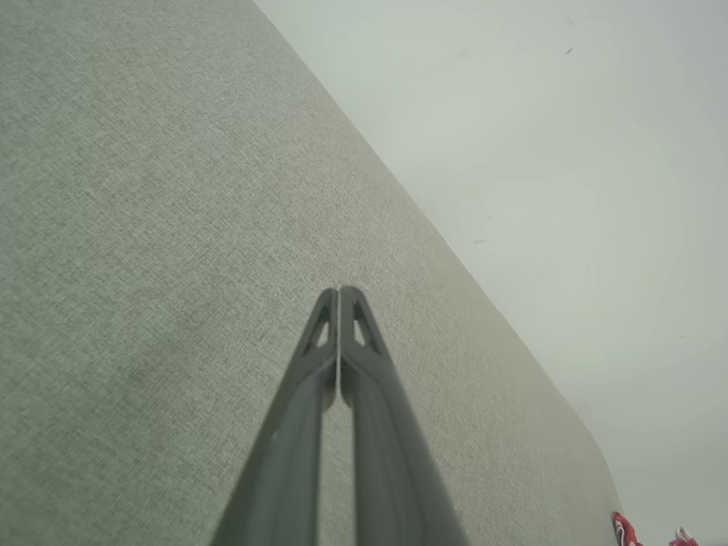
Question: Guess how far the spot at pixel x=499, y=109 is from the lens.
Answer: 570 millimeters

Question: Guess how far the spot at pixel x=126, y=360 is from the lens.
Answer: 130 millimeters

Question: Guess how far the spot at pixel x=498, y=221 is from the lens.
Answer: 660 millimeters

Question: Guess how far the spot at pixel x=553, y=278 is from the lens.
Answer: 701 millimeters

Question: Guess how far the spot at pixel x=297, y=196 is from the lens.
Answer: 254 millimeters

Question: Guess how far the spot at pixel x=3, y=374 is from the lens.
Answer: 102 millimeters

